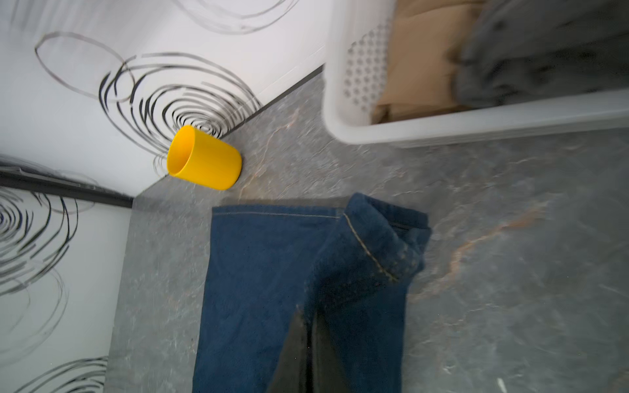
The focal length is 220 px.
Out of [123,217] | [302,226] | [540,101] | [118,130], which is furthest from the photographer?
[123,217]

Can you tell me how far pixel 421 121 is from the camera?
0.489 feet

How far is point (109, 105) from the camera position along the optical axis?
1.390 feet

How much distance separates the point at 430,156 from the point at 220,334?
0.371 meters

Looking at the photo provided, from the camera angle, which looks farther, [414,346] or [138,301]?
[138,301]

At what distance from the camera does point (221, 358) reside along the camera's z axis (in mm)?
326

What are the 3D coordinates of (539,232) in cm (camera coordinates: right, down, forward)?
(18.8, 2.8, 18.0)

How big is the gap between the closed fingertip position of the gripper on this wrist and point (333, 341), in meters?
0.023

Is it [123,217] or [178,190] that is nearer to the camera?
[178,190]

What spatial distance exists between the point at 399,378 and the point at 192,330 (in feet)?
1.140

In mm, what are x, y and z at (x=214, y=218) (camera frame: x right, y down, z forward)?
(-176, 39, 412)

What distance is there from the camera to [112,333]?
0.561m

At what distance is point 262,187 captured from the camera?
14.64 inches

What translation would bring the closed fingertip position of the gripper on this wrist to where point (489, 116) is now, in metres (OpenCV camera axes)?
(0.105, -0.094, 0.033)

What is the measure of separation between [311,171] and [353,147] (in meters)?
0.068

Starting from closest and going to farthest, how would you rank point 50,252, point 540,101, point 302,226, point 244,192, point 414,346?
point 540,101 < point 414,346 < point 302,226 < point 244,192 < point 50,252

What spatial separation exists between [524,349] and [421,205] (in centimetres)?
12.9

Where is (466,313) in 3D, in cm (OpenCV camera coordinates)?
(13.8, 9.6, 19.2)

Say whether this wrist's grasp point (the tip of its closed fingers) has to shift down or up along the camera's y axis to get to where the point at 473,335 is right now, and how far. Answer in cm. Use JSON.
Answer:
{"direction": "down", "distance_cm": 6.0}

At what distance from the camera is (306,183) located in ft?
1.061

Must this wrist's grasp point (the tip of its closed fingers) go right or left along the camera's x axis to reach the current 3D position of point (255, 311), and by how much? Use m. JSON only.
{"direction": "left", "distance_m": 0.076}

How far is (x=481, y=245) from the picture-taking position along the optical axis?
0.198 m

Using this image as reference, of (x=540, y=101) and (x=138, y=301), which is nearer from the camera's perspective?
(x=540, y=101)

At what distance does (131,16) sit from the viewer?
0.993 ft

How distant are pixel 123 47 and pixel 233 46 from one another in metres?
0.164

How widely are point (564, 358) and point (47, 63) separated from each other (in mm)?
691

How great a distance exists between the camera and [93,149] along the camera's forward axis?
525 mm
